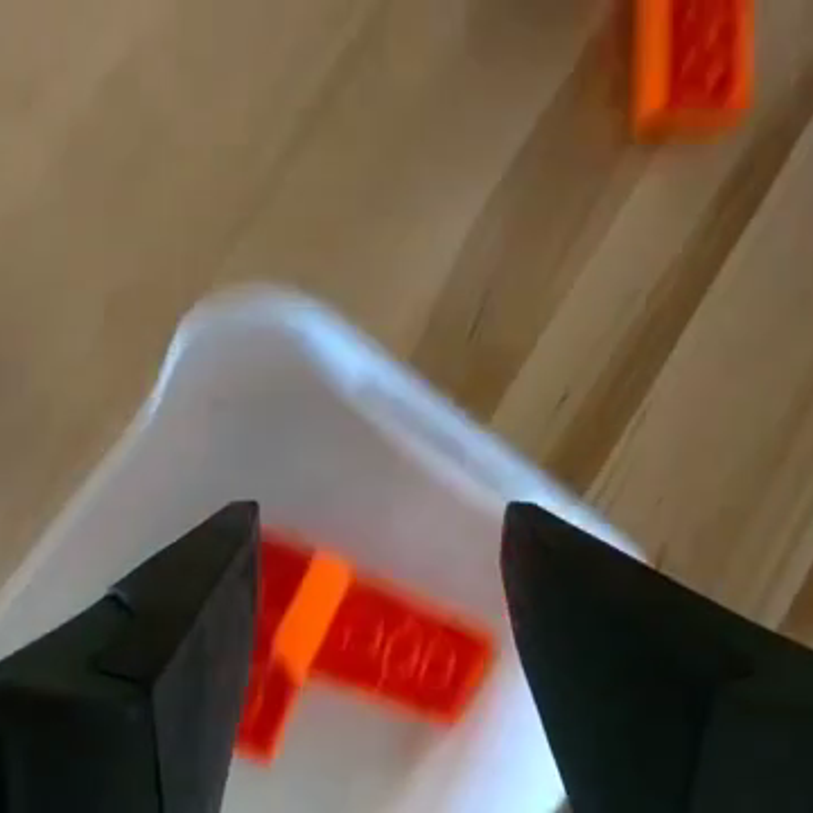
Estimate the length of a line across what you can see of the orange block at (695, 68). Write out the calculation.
Real size ≈ 3.9 cm
Edges: (635, 68), (753, 68)
Size in the image = 753 - 635 = 118 px
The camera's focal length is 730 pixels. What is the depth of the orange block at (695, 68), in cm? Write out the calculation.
Depth = focal length · real size / size in the image = 730 · 3.9 / 118 = 24.1 cm
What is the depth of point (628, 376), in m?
0.265
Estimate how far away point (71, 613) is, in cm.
24.0
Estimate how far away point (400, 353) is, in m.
0.257
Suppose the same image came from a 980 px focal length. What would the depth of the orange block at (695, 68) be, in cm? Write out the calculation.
Depth = focal length · real size / size in the image = 980 · 3.9 / 118 = 32.4 cm
